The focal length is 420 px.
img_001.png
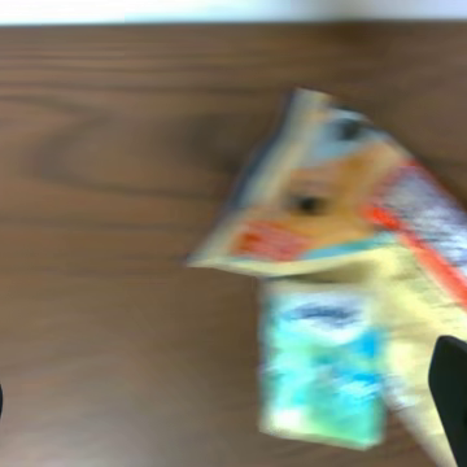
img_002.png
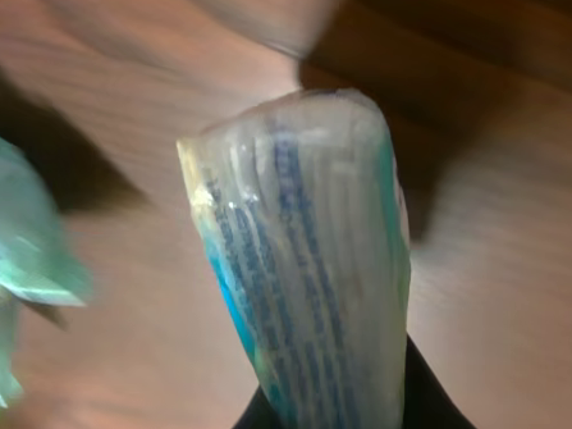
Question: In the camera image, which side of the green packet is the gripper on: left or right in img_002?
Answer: Right.

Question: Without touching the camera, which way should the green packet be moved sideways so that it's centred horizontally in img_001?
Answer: Left.

